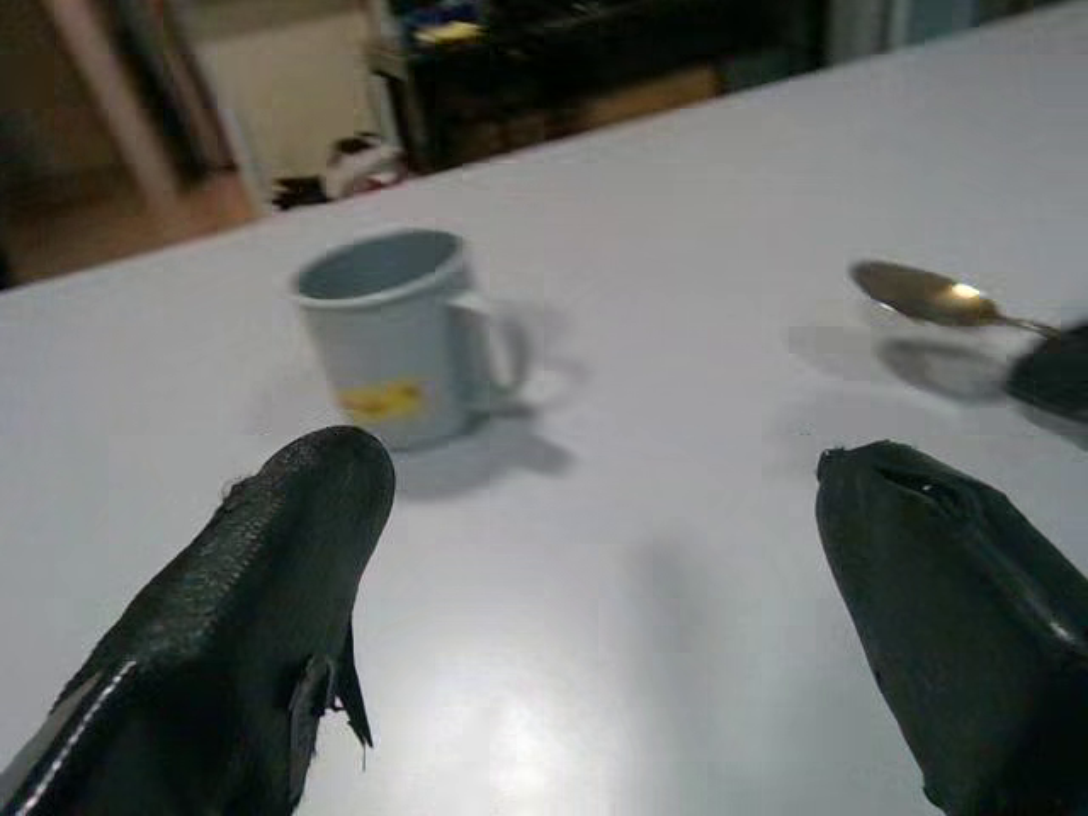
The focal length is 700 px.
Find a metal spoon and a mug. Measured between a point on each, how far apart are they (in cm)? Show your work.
Metal spoon: at (915, 293), depth ≈ 29.9 cm
Mug: at (402, 327), depth ≈ 28.9 cm
Gap in the image plane ≈ 22.0 cm
Depth gap = 29.9 − 28.9 = 1.0 cm
Distance = √(gap in the image plane² + depth gap²) = √(22.0² + 1.0²) = 22.0 cm
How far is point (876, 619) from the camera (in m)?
0.085
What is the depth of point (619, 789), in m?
0.188
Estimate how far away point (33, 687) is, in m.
0.253
